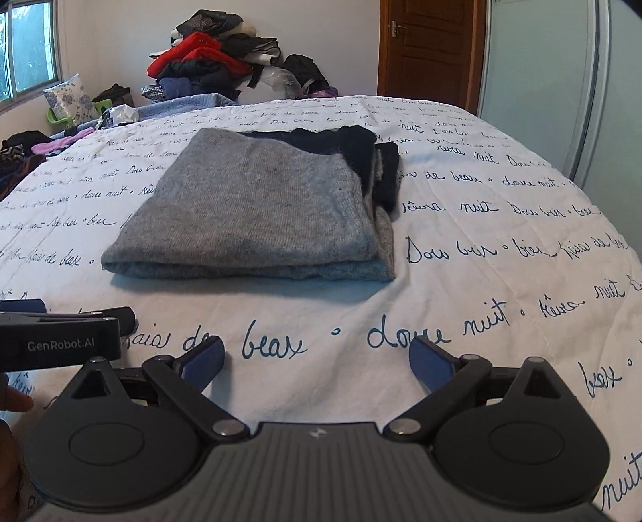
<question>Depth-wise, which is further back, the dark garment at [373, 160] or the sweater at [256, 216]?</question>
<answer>the dark garment</answer>
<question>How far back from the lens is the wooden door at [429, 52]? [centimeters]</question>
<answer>roughly 182.9cm</answer>
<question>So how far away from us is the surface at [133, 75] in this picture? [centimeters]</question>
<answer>roughly 197.3cm</answer>
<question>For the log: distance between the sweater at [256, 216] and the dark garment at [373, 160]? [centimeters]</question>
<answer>roughly 11.9cm</answer>
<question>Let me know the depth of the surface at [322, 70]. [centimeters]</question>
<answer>roughly 204.0cm</answer>
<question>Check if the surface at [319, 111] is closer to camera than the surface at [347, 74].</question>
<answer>yep</answer>
